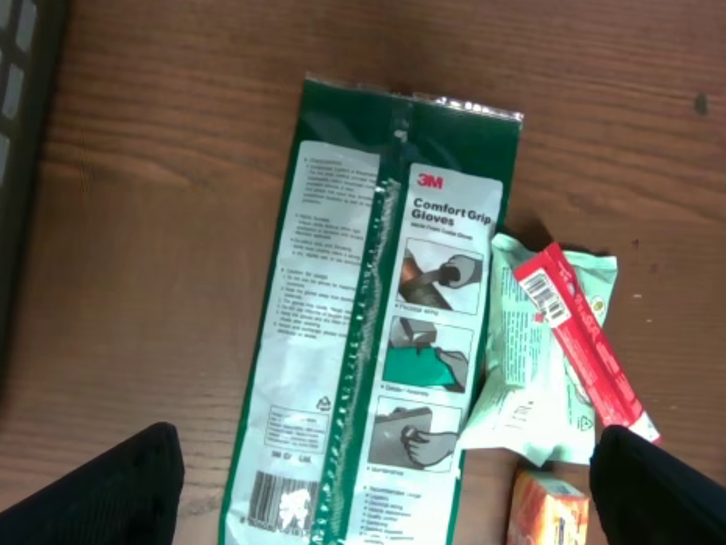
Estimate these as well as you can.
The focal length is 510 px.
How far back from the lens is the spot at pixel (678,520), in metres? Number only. 0.065
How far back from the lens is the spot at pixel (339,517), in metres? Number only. 0.286
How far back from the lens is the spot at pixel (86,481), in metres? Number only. 0.075
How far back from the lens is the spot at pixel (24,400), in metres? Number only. 0.299
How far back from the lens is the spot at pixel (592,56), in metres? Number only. 0.336
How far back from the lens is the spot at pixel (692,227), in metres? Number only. 0.329
